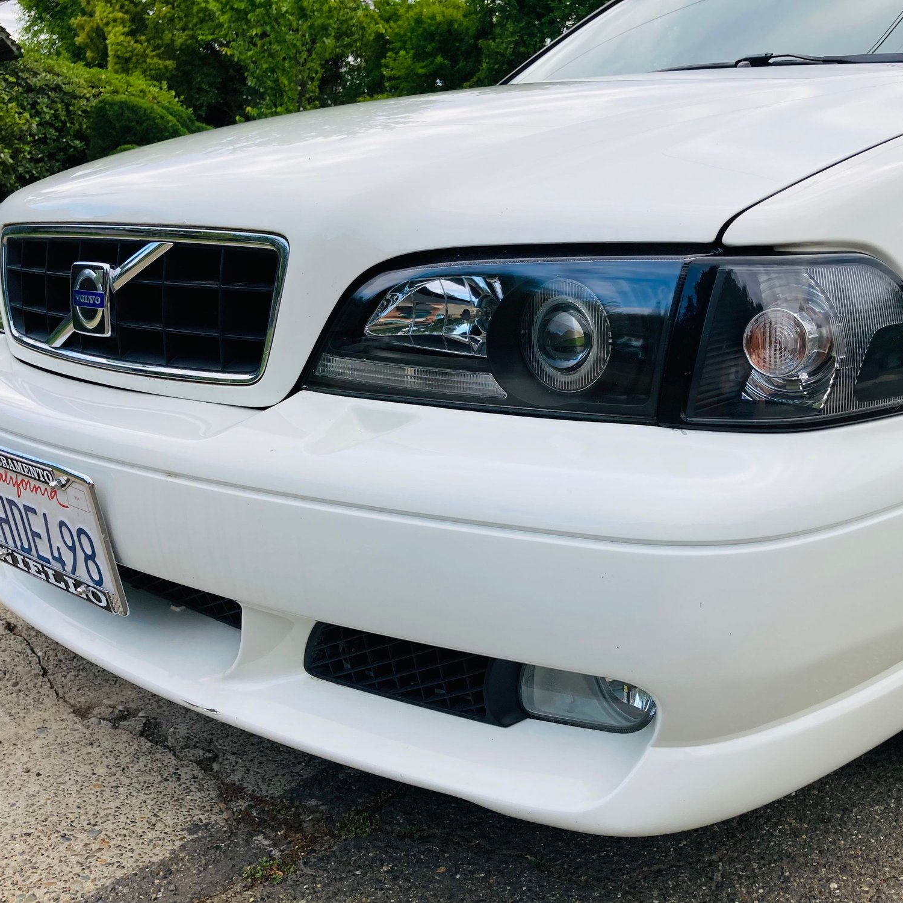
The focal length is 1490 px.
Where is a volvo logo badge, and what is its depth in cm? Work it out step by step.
Location: (90, 298)
Opposite edges: (89, 263), (93, 335)
Span in the image = √((93 − 89)² + (335 − 263)²) = 72 px
True span ≈ 8.5 cm
Distance from the camera = focal length × true span ÷ span in the image = 1490 × 8.5 ÷ 72 = 175.9 cm
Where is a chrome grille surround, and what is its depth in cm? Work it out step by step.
Location: (147, 236)
Opposite edges: (0, 277), (279, 301)
Span in the image = √((279 − 0)² + (301 − 277)²) = 280 px
True span ≈ 31.9 cm
Distance from the camera = focal length × true span ÷ span in the image = 1490 × 31.9 ÷ 280 = 169.8 cm
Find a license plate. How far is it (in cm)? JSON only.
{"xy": [42, 521], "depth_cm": 174.3}
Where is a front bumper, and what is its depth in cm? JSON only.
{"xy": [526, 569], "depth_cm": 138.7}
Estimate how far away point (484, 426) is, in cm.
145.8
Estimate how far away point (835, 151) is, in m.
1.490
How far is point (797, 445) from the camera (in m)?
1.399
